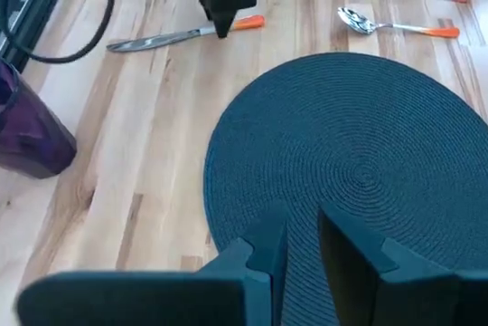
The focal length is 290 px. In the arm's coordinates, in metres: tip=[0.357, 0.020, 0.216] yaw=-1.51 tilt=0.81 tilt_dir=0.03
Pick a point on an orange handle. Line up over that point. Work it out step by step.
Orange handle: pixel (254, 22)
Where the gripper would land: (285, 276)
Offset right in the image ≈ -0.045 m
Offset up in the image ≈ 0.362 m
Image right, in the arm's axes = (cos(yaw), sin(yaw)) = (cos(-1.51), sin(-1.51)) = (0.061, -0.998)
Image up, in the arm's axes = (-sin(yaw), cos(yaw)) = (0.998, 0.061)
Move = offset right · image right + offset up · image up = -0.045 · (0.061, -0.998) + 0.362 · (0.998, 0.061) = (0.359, 0.067) m
Goal = tip + move = (0.357, 0.020) + (0.359, 0.067) = (0.716, 0.087) m
Length of the move = √(0.359² + 0.067²) = 0.365 m
Lined up to begin with (within 0.02 m)? 0.365 ≥ 0.02, so no
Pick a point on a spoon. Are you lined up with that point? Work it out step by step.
Spoon: pixel (359, 23)
Where the gripper would land: (285, 276)
Offset right in the image ≈ 0.119 m
Offset up in the image ≈ 0.368 m
Image right, in the arm's axes = (cos(yaw), sin(yaw)) = (cos(-1.51), sin(-1.51)) = (0.061, -0.998)
Image up, in the arm's axes = (-sin(yaw), cos(yaw)) = (0.998, 0.061)
Move = offset right · image right + offset up · image up = 0.119 · (0.061, -0.998) + 0.368 · (0.998, 0.061) = (0.375, -0.096) m
Goal = tip + move = (0.357, 0.020) + (0.375, -0.096) = (0.732, -0.076) m
Length of the move = √(0.375² + (-0.096)²) = 0.387 m
Lined up (within 0.02 m)? 0.387 ≥ 0.02, so no
